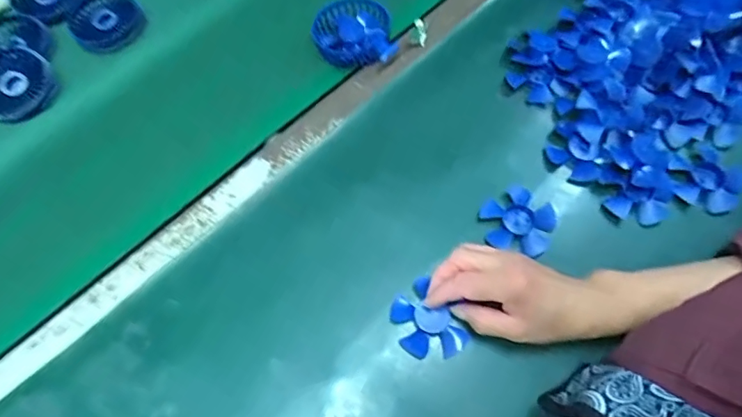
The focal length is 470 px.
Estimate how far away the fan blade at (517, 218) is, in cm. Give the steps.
Endpoints: (477, 214), (549, 241)
Real span: about 7.7 cm
Span in pixels = sqrt((549 - 477)^2 + (241 - 214)^2) = 77 px
Depth = focal length * real span / span in pixels = 470 * 7.7 / 77 = 47.0 cm
